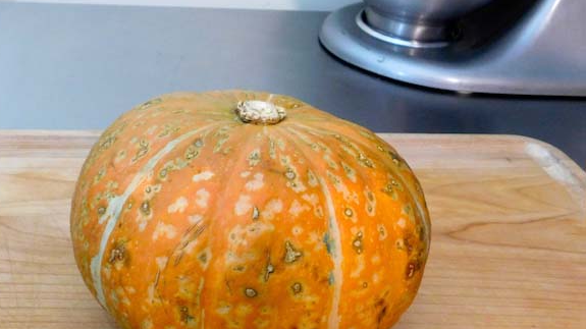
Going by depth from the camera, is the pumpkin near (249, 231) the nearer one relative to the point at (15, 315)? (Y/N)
Y
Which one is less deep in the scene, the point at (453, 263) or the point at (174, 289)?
point at (174, 289)
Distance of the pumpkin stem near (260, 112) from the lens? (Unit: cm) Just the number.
65.1
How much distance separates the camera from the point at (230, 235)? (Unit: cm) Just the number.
60.1
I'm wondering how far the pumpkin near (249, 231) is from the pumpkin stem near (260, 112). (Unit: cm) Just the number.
8.8
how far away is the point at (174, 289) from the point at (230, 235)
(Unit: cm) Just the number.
4.4
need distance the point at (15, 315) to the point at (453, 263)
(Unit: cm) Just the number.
30.6
